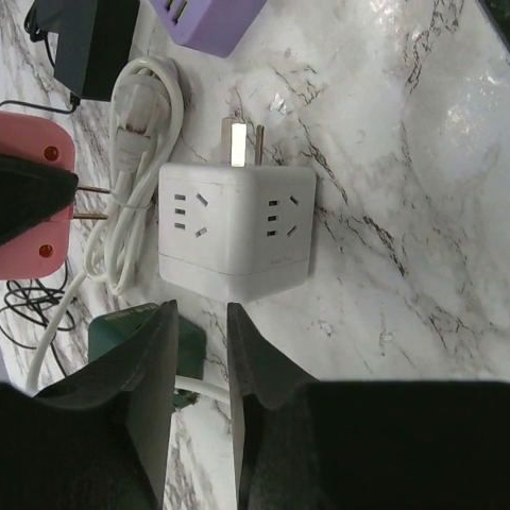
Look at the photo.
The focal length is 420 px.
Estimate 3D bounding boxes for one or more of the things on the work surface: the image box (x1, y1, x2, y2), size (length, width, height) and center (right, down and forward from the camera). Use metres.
white cube power strip: [158, 119, 316, 303]; [0.074, 0.066, 0.058]; [-0.011, -0.026, 0.201] m

